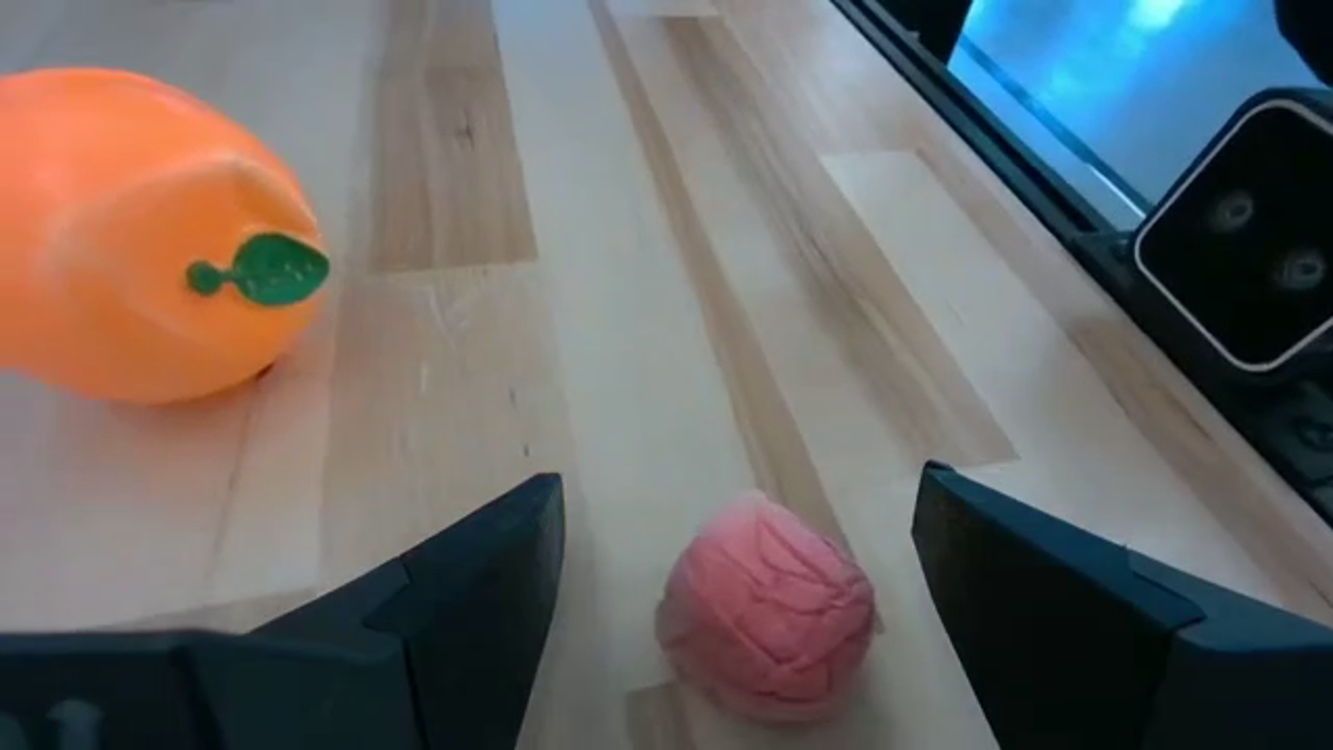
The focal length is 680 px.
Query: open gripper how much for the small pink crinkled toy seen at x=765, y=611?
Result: Somewhere near 2.8 centimetres.
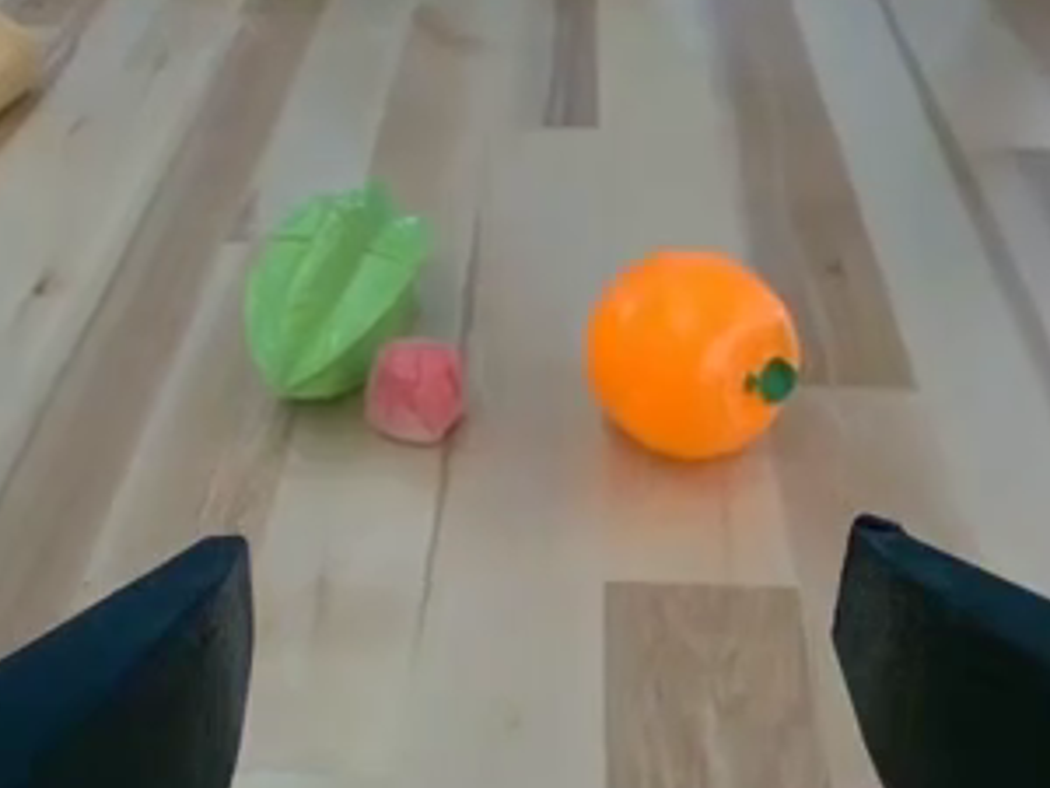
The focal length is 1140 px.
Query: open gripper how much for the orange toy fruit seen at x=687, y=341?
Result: Somewhere near 5.5 centimetres.
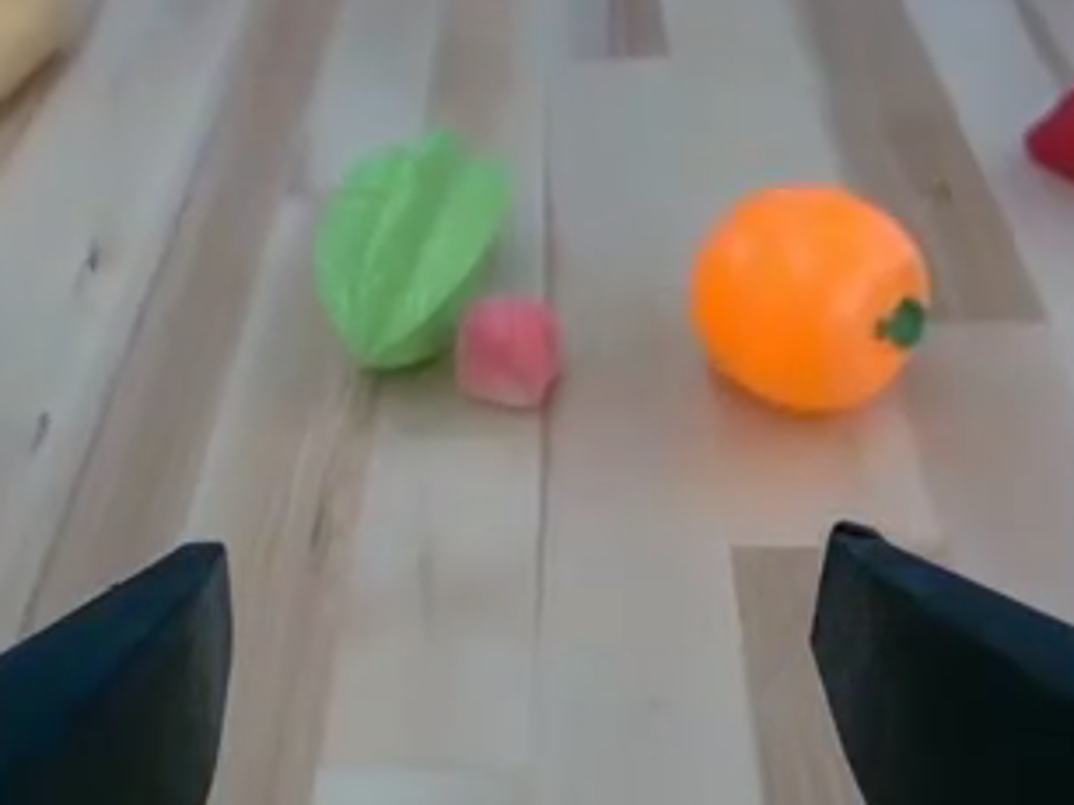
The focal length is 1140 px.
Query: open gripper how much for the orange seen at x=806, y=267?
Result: Somewhere near 5.5 centimetres.
